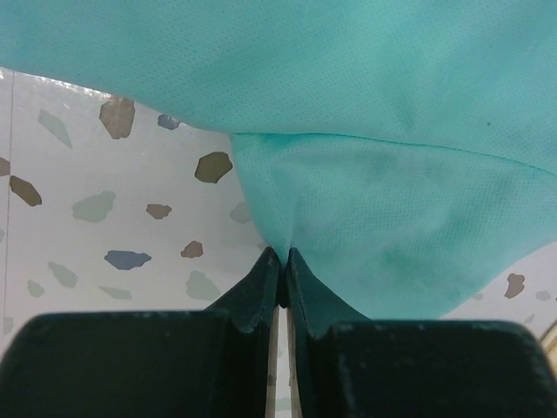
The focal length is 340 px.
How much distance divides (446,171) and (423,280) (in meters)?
0.059

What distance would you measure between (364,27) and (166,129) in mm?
80

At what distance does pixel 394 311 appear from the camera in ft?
0.603

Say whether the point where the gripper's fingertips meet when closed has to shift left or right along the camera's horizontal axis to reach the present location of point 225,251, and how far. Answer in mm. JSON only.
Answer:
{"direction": "left", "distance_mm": 26}

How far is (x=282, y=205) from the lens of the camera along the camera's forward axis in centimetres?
14.3

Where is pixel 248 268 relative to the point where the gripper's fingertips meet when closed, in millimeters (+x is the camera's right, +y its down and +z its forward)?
(-17, 8, 17)

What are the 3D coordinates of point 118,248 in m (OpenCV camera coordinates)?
(-0.075, 0.015, 0.153)

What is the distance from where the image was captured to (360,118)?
132mm

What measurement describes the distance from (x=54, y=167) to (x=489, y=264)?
0.202 metres

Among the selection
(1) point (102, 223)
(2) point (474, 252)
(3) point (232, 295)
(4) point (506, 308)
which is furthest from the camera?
(4) point (506, 308)

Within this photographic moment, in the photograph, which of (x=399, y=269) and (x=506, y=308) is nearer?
(x=399, y=269)

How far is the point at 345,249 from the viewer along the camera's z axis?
0.160 meters

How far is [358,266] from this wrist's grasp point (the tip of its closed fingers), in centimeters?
4.2

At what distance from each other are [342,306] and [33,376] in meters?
0.063

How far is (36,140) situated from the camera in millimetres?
126

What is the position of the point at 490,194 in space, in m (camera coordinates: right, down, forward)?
(0.092, -0.009, 0.153)

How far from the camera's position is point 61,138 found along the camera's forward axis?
12.7 cm

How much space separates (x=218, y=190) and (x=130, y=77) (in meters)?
0.053

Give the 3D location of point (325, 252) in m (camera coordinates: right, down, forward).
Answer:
(0.019, 0.018, 0.161)

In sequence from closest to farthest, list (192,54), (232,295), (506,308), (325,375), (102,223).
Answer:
(325,375)
(232,295)
(192,54)
(102,223)
(506,308)

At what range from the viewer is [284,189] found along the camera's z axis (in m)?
0.140

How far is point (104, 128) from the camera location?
12.7cm

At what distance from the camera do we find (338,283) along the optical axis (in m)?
0.173

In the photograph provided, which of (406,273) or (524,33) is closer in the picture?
(524,33)

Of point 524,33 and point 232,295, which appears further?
point 524,33

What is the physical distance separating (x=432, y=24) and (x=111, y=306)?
185 millimetres

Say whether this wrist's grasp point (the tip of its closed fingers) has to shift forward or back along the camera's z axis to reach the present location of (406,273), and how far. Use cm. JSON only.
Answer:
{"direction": "forward", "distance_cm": 2.4}
